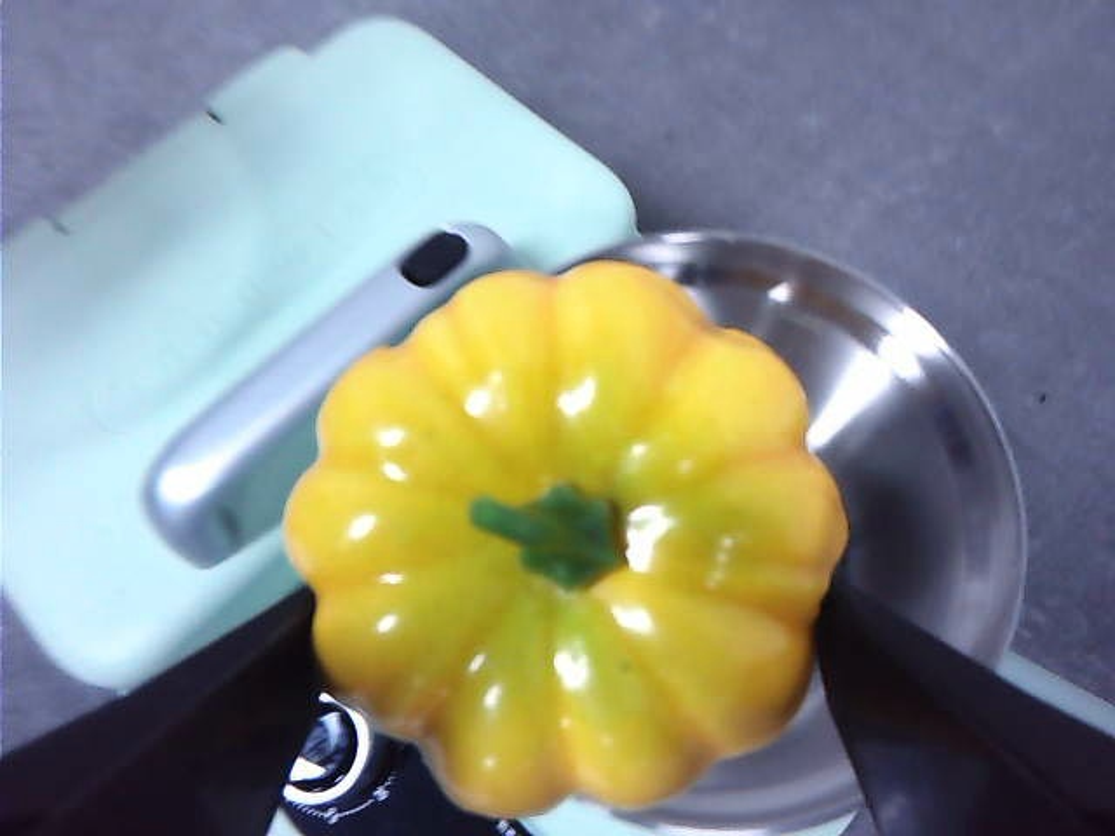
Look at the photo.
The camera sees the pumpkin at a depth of 10.0 centimeters.
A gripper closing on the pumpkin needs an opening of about 7.1 centimeters.
